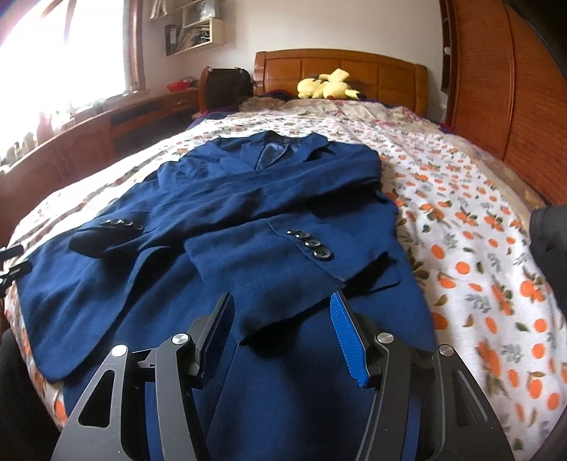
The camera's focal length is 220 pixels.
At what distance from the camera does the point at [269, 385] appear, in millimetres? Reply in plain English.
From the viewpoint of this photo, the point at [269, 385] is 104 millimetres away.
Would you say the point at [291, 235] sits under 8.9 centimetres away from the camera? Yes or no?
No.
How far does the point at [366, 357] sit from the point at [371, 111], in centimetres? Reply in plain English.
The point at [371, 111] and the point at [366, 357] sit about 146.5 centimetres from each other.
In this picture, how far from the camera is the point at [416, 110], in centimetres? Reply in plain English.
In this image, the depth of the point at [416, 110] is roughly 127.2 centimetres.
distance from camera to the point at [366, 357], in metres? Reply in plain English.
In camera coordinates, the point at [366, 357] has a depth of 0.066 metres.
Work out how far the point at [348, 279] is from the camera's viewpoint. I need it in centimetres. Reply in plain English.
Along the camera's viewing axis, the point at [348, 279] is 15.0 centimetres out.
